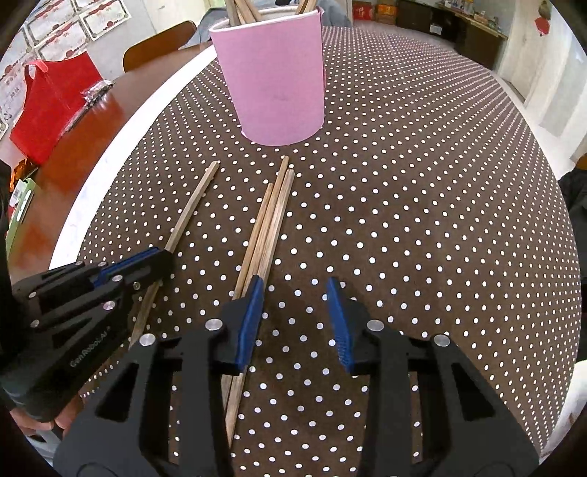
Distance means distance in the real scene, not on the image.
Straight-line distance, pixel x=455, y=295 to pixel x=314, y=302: 116 millimeters.
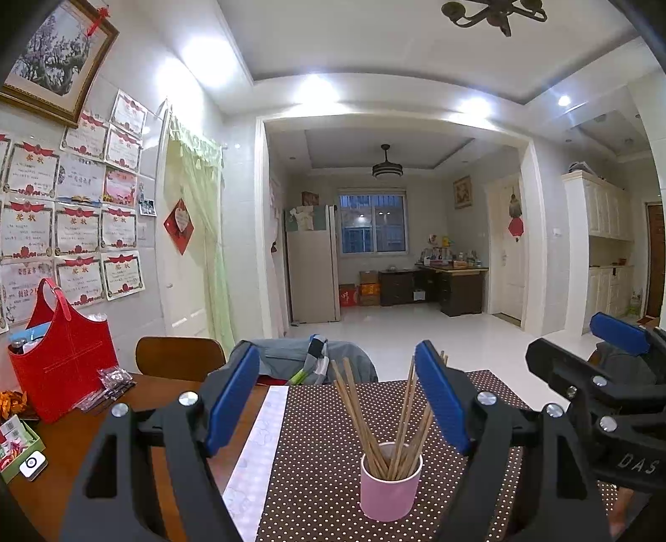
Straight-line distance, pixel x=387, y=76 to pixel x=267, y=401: 2457 millimeters.
